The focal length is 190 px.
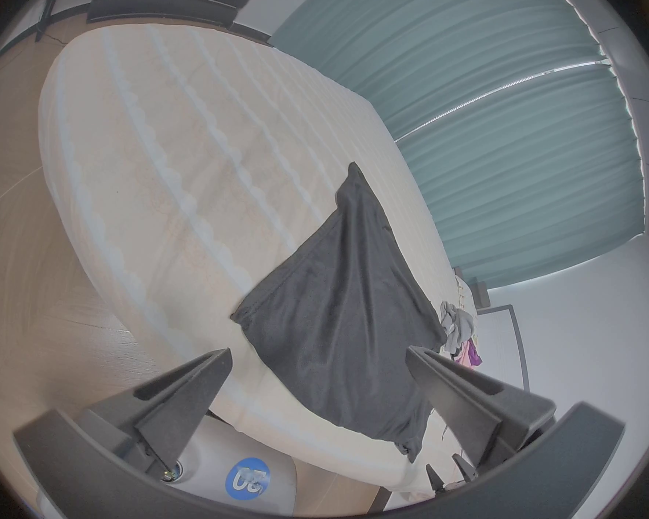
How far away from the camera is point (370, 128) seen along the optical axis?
710 millimetres

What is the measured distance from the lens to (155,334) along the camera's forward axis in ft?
0.343

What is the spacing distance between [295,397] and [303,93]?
566mm

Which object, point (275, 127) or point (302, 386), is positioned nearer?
point (302, 386)

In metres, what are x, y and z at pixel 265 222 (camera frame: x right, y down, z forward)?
(-0.064, -0.041, 0.199)

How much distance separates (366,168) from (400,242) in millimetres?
219

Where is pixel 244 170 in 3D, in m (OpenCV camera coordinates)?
(-0.090, -0.101, 0.193)

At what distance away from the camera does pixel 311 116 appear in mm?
345

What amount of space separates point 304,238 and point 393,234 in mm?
294

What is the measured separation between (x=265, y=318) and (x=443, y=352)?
744mm

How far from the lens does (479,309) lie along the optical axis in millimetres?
1453

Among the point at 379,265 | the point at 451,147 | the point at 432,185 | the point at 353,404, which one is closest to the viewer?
the point at 353,404

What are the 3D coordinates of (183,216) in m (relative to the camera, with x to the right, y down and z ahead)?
(-0.119, -0.036, 0.136)

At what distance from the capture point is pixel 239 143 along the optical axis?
0.195 m

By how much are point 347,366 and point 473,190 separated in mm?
1741

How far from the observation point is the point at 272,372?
158mm

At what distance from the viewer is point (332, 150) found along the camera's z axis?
359 mm

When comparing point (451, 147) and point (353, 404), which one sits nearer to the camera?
point (353, 404)

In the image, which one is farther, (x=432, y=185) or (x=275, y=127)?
(x=432, y=185)

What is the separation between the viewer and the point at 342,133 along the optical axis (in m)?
0.435

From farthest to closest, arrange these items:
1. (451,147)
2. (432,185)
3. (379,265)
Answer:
(432,185), (451,147), (379,265)

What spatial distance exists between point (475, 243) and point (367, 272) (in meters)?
1.790

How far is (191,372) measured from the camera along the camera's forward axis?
0.060 meters
